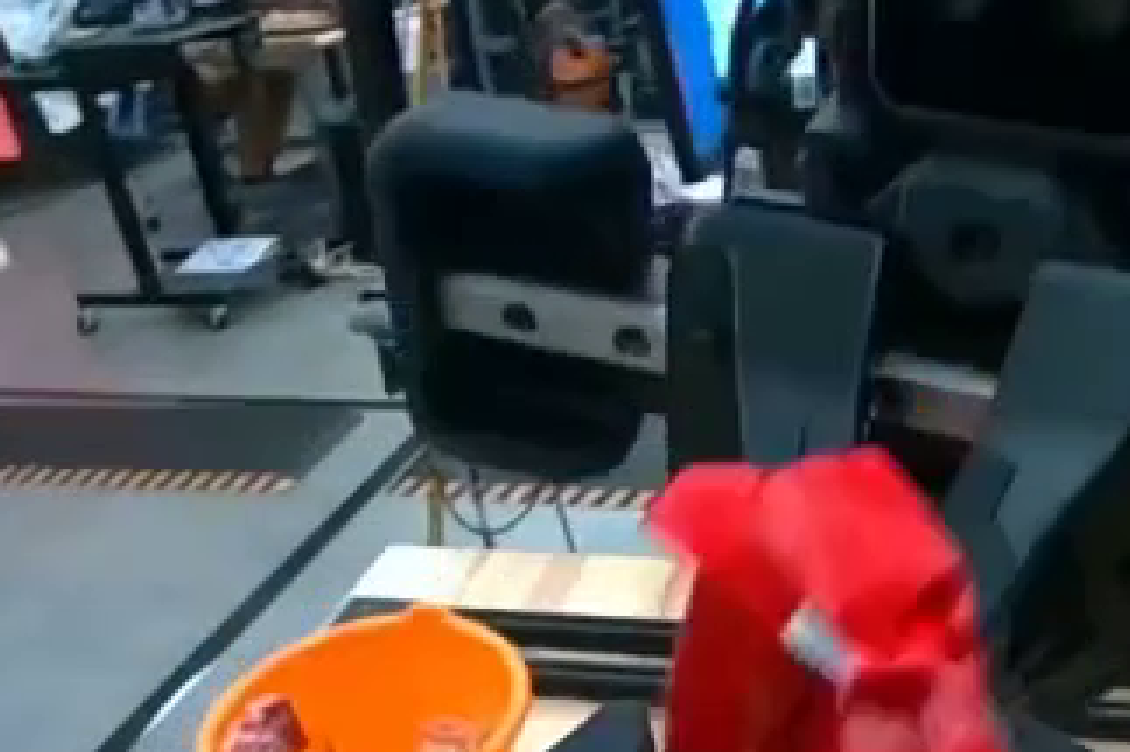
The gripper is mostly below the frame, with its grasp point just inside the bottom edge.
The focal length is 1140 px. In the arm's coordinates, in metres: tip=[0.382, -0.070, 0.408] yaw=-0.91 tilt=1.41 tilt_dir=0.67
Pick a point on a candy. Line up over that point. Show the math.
Candy: pixel (823, 711)
Going straight down, the gripper lands at: (806, 746)
Offset right in the picture ≈ 0.000 m
Offset up in the picture ≈ -0.015 m (measured in the arm's xy plane; from this camera angle, the point appears above the landing spot)
Picture right, in the arm's axes = (cos(yaw), sin(yaw)) = (cos(-0.91), sin(-0.91)) = (0.614, -0.790)
Picture up, in the arm's axes = (-sin(yaw), cos(yaw)) = (0.790, 0.614)
Move = offset right · picture right + offset up · picture up = 0.000 · (0.614, -0.790) + (-0.015) · (0.790, 0.614) = (-0.012, -0.009) m
New position = tip + move = (0.382, -0.070) + (-0.012, -0.009) = (0.370, -0.079) m
Distance to move = √((-0.012)² + (-0.009)²) = 0.015 m
Lined up before moving (within 0.02 m)? 0.015 < 0.02, so yes
